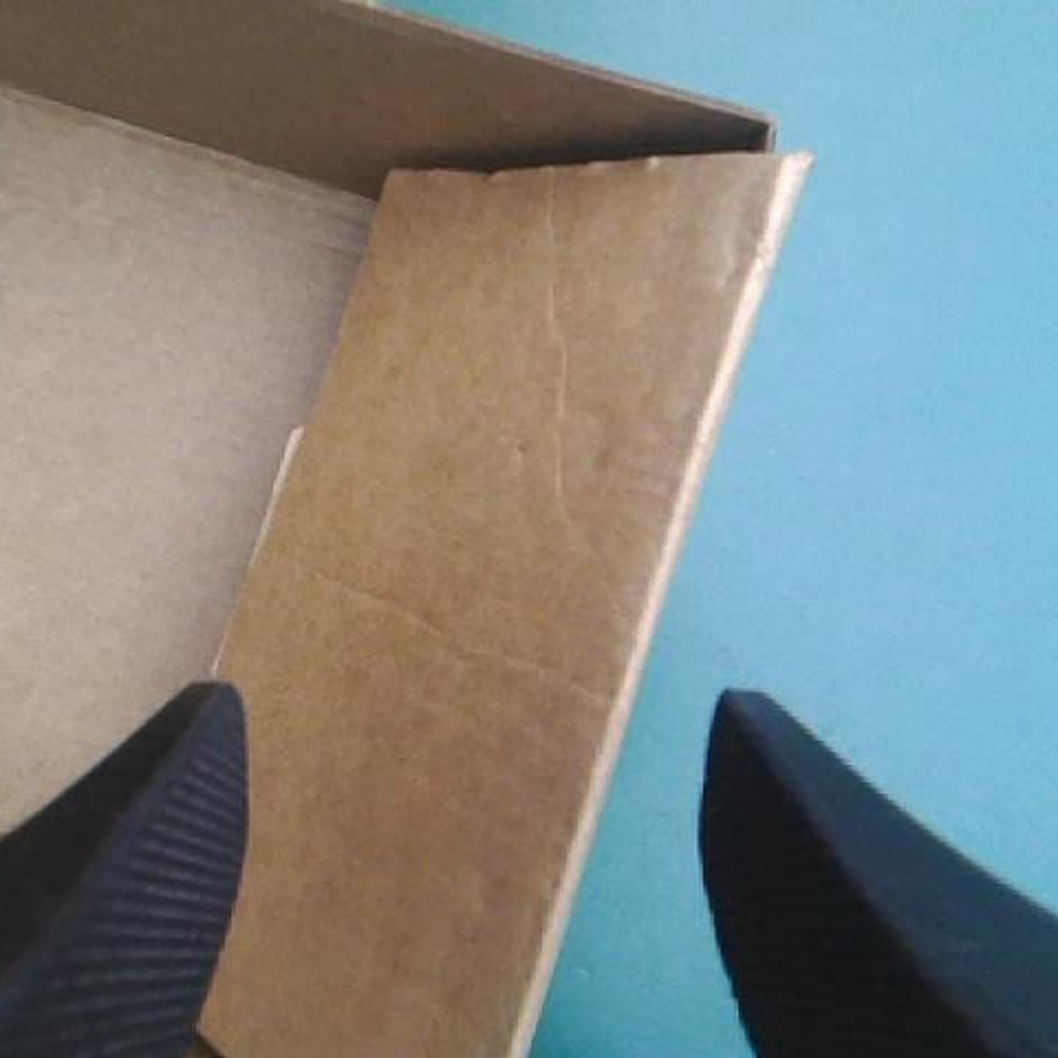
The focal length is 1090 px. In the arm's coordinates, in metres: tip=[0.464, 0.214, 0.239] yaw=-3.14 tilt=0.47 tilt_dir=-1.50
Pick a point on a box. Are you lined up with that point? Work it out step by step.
Box: at (80, 241)
Where the gripper would land: (486, 669)
Offset right in the picture ≈ -0.105 m
Offset up in the picture ≈ 0.106 m
Picture right, in the arm's axes = (cos(yaw), sin(yaw)) = (cos(-3.14), sin(-3.14)) = (-1.000, -0.002)
Picture up, in the arm's axes = (-sin(yaw), cos(yaw)) = (0.002, -1.000)
Move = offset right · picture right + offset up · picture up = -0.105 · (-1.000, -0.002) + 0.106 · (0.002, -1.000) = (0.105, -0.106) m
Target = tip + move = (0.464, 0.214) + (0.105, -0.106) = (0.569, 0.108) m
Distance to move = √(0.105² + (-0.106)²) = 0.149 m
Lined up (within 0.02 m)? 0.149 ≥ 0.02, so no
